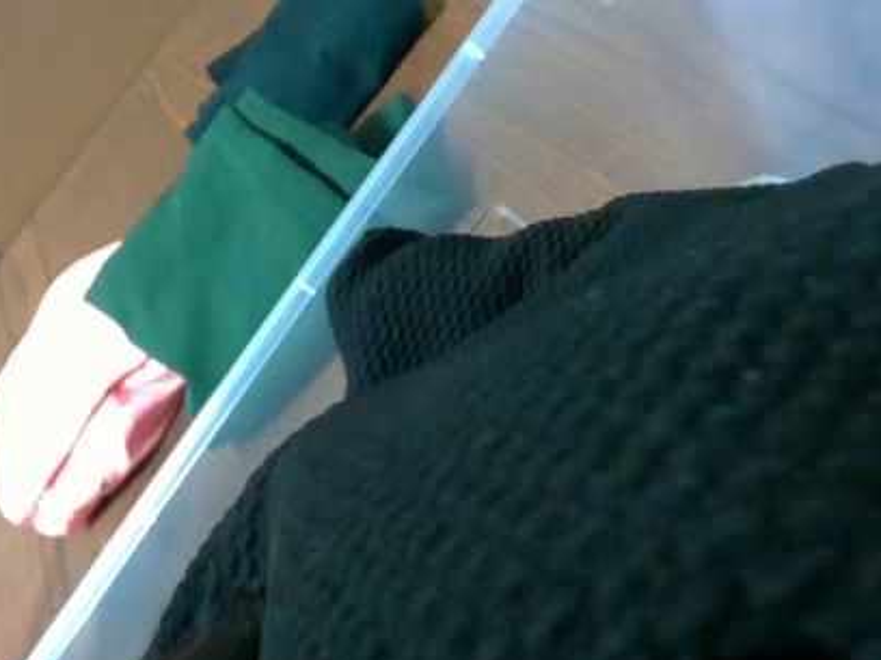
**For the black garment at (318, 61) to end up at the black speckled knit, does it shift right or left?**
right

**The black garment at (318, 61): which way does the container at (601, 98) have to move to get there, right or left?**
left

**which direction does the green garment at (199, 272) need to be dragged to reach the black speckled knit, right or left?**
right

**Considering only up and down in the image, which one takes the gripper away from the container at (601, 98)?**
down

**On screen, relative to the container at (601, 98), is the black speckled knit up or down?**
down

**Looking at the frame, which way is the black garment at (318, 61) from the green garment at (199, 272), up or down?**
up

